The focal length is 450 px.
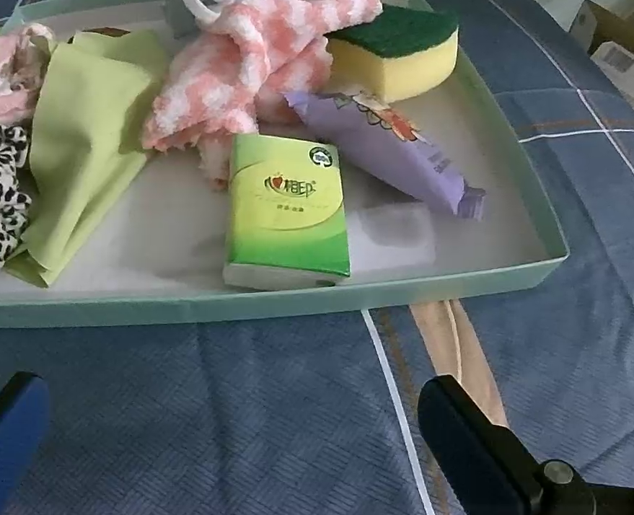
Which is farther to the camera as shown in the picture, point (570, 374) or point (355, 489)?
point (570, 374)

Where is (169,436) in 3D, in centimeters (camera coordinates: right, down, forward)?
(-5.1, 6.5, 14.3)

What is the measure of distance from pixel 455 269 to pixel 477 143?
0.288 ft

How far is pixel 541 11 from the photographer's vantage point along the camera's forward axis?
370 millimetres

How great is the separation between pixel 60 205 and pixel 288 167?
0.329 feet

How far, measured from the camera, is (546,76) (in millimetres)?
291

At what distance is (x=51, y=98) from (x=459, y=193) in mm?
191

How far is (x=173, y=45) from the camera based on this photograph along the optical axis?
0.229 metres

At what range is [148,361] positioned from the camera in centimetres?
15.6

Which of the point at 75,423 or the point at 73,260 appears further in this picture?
the point at 73,260

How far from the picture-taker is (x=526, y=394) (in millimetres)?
174

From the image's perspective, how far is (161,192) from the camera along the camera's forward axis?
19.4 cm

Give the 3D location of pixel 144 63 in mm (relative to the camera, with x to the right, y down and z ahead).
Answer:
(-86, -102, 202)

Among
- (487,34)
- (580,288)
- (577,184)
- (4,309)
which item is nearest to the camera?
(4,309)

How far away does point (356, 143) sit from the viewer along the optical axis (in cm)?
19.2

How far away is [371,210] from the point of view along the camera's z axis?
205mm

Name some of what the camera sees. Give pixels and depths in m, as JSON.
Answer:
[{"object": "purple packet", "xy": [396, 149], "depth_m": 0.185}, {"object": "pink-and-white towel", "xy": [252, 63], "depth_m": 0.177}, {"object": "sponge", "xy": [403, 55], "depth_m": 0.196}, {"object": "lime cloth", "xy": [93, 128], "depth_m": 0.169}, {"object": "pale green tray", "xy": [367, 297], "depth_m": 0.172}, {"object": "green tissue pack", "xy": [288, 210], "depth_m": 0.173}]

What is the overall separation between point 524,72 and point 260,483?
12.43 inches
